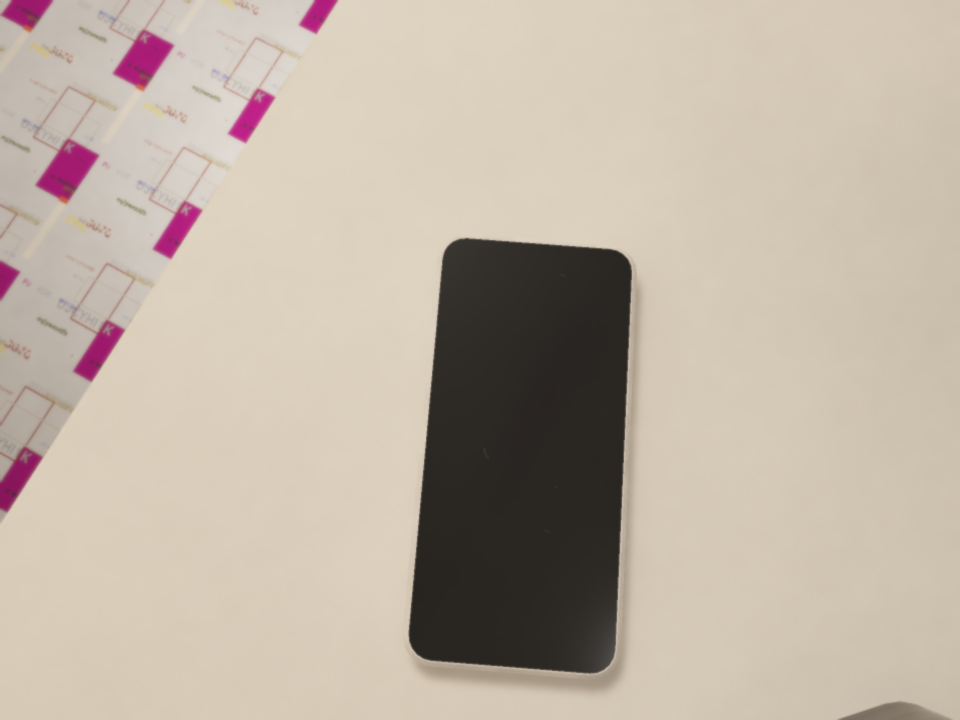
- What is the true 3D distance from the spot at pixel x=19, y=230 to the spot at pixel x=578, y=667?
- 97.5 cm
- How far off is the spot at pixel x=729, y=280 from whoever took this picture?
- 29.3 cm
- What's farther from the viewpoint: the spot at pixel x=636, y=450 or the spot at pixel x=19, y=230?
- The spot at pixel x=19, y=230
- What depth would a depth sensor at the camera report for the spot at pixel x=435, y=462?
- 27.3 cm
- Does the spot at pixel x=608, y=410 sit beyond the 50 cm mark from the camera? True or false?
- False
- Can you tell how far the spot at pixel x=578, y=667 is from the camera?
- 26.0 cm
